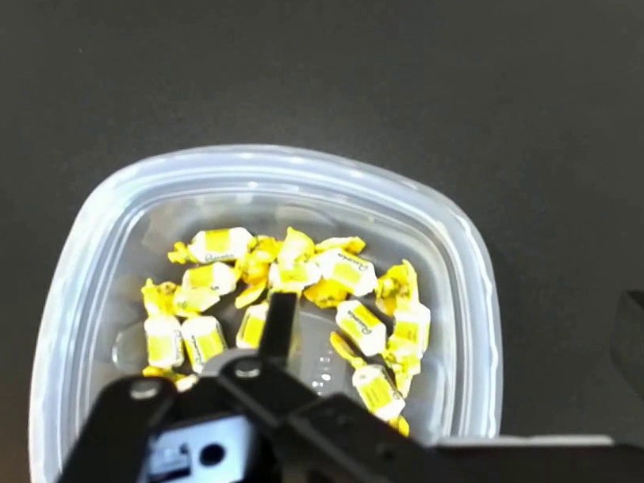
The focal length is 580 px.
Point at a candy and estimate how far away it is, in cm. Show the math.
Location: (201, 328)
Endpoints: (185, 348), (223, 337)
Apparent size = sqrt((223 - 185)^2 + (348 - 337)^2) = 40 px
Actual size ≈ 1.7 cm
Distance = focal length * actual size / apparent size = 580 * 1.7 / 40 = 24.6 cm
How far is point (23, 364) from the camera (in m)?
0.291
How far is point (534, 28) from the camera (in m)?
0.258
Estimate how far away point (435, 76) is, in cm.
26.5
